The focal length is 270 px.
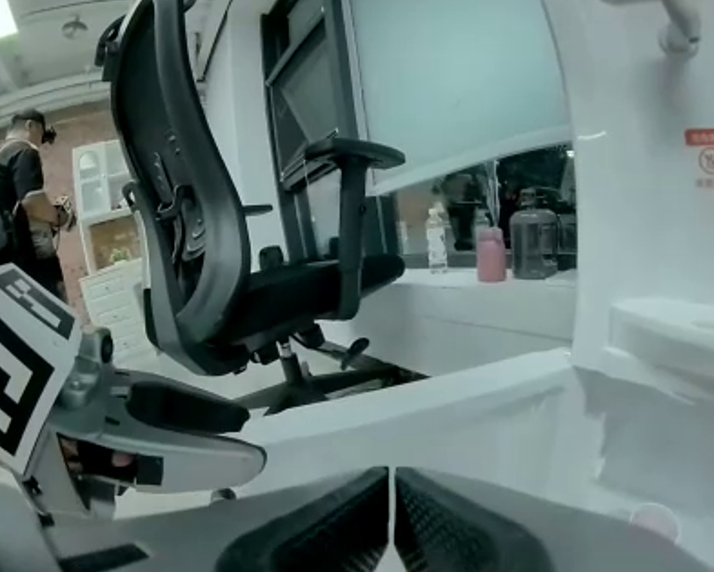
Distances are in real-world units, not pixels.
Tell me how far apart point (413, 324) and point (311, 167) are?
50.60 inches

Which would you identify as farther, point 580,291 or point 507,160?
point 507,160

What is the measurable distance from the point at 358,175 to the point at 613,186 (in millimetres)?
435

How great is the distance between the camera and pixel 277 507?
68mm

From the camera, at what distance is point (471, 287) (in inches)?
23.91

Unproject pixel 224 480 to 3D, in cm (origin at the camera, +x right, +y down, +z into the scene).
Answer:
(-8.1, 10.8, 12.9)

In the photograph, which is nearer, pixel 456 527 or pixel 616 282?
pixel 456 527

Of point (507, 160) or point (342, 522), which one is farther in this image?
point (507, 160)

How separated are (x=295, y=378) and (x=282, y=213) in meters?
1.557

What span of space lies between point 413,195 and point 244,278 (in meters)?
1.034

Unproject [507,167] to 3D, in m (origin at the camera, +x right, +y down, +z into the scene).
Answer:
(0.523, -0.441, 0.872)

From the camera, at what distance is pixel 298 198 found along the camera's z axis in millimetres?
2038

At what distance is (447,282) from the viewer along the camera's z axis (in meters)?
0.711

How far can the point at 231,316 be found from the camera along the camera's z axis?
0.424 meters

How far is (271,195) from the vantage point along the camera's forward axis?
78.82 inches

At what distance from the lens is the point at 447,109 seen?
91.9 centimetres

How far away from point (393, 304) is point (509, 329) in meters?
0.375

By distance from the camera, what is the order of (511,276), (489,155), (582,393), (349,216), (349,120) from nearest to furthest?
1. (582,393)
2. (349,216)
3. (511,276)
4. (489,155)
5. (349,120)

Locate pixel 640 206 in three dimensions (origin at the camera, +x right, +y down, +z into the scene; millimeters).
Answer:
(191, -65, 131)

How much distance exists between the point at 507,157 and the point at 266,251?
1.556 metres

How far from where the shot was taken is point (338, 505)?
0.069 m

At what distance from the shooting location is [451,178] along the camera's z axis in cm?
106.5

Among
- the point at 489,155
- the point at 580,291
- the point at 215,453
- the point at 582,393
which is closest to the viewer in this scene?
the point at 215,453
